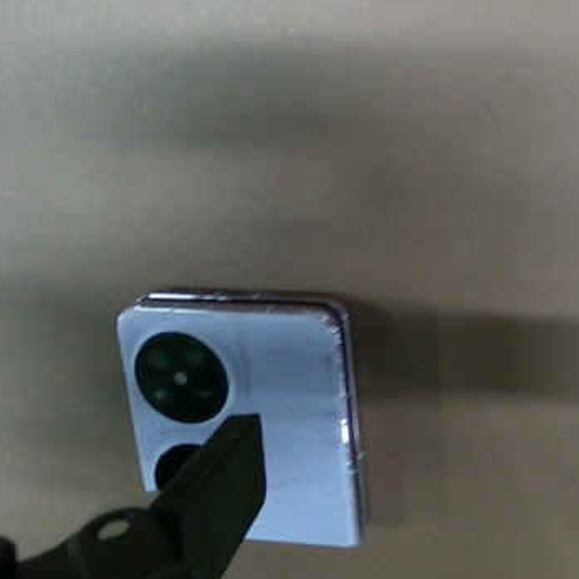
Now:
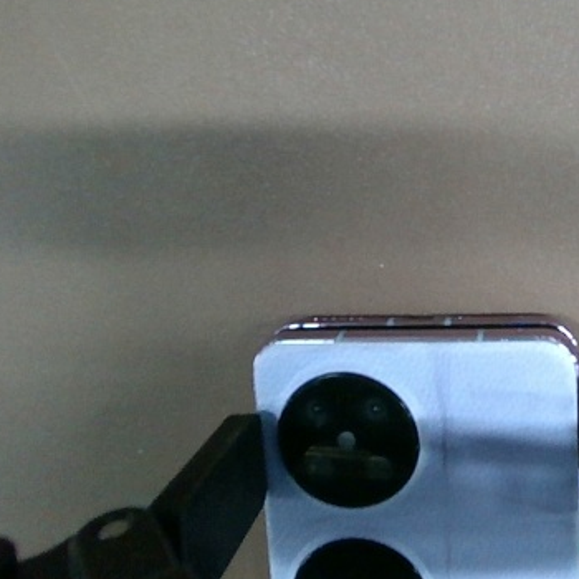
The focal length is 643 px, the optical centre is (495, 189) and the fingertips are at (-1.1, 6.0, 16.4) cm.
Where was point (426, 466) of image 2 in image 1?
[235, 398]
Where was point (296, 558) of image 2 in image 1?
[154, 457]
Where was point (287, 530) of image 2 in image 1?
[147, 438]
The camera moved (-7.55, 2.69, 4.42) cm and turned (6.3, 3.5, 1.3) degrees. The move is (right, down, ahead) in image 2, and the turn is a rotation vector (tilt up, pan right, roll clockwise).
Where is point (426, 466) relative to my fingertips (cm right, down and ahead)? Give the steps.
In image 1: (235, 398)
Lens distortion: small
Without the rotation = (235, 398) rotated by (-6.3, -3.5, -1.3) degrees = (181, 493)
Disparity in x = 181 − 426 = -245 px
Pixels from centre = 181 − 495 = -314 px
Depth = (focal length × move right − pixels from centre × move ahead) ÷ disparity = (643 × (-7.55) − (-314) × 4.42) ÷ (-245) = (-4854.65 − (-1387.88)) ÷ (-245) = -3466.77 ÷ (-245) = 14.2 cm
Right of the camera = (x − centre x) × depth ÷ focal length = (426 − 495) × 14.2 ÷ 643 = -1.5 cm
Down from the camera = (y − centre y) × depth ÷ focal length = (466 − 189) × 14.2 ÷ 643 = 6.1 cm
From the fingertips = (right, down, depth) − fingertips = (-1.5, 6.1, 14.2) − (-1.1, 6.0, 16.4) = (-0.4, 0.1, -2.2) cm
Would closing now pinch that exact spot? yes
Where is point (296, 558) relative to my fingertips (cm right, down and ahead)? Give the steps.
In image 1: (154, 457)
Lens distortion: small
Without the rotation = (154, 457) rotated by (-6.3, -3.5, -1.3) degrees = (88, 565)
Disparity in x = 88 − 296 = -208 px
Pixels from centre = 88 − 495 = -407 px
Depth = (focal length × move right − pixels from centre × move ahead) ÷ disparity = (643 × (-7.55) − (-407) × 4.42) ÷ (-208) = (-4854.65 − (-1798.94)) ÷ (-208) = -3055.71 ÷ (-208) = 14.7 cm
Right of the camera = (x − centre x) × depth ÷ focal length = (296 − 495) × 14.7 ÷ 643 = -4.5 cm
Down from the camera = (y − centre y) × depth ÷ focal length = (558 − 189) × 14.7 ÷ 643 = 8.4 cm
From the fingertips = (right, down, depth) − fingertips = (-4.5, 8.4, 14.7) − (-1.1, 6.0, 16.4) = (-3.4, 2.4, -1.7) cm
Would closing now pinch that exact spot? no
